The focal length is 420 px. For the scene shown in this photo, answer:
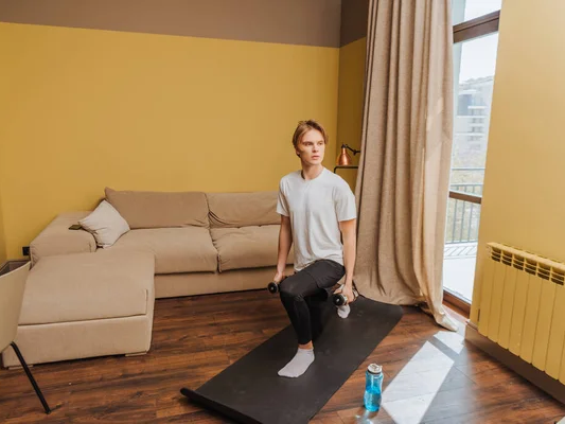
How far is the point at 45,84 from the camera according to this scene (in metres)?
3.75

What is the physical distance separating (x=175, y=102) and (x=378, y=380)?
10.5ft

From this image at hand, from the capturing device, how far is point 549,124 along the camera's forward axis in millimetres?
2203

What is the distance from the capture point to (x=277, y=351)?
8.33 ft

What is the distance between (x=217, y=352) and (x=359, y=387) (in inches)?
34.5

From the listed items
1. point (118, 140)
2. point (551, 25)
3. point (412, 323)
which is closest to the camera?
point (551, 25)

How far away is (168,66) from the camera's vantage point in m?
4.03

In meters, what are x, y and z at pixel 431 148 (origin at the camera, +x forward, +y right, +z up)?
(2.94, 1.04, 0.44)

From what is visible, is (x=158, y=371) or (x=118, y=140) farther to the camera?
(x=118, y=140)

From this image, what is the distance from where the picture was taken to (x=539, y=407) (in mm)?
2104

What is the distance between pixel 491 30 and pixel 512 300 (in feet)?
5.73

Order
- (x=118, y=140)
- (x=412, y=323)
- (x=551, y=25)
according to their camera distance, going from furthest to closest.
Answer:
1. (x=118, y=140)
2. (x=412, y=323)
3. (x=551, y=25)

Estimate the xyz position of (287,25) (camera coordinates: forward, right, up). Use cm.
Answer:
(431, 5, 191)

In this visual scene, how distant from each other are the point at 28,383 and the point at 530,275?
107 inches

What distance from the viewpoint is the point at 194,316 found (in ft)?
10.1

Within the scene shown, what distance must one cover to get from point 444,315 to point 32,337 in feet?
8.54

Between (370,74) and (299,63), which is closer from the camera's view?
(370,74)

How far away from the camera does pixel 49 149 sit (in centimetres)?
385

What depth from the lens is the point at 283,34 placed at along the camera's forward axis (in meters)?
4.32

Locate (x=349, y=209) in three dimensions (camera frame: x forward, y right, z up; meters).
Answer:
(2.43, 0.39, 0.02)

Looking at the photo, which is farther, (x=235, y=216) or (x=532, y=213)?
(x=235, y=216)

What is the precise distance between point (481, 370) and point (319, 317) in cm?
99

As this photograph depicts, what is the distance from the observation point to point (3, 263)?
378cm
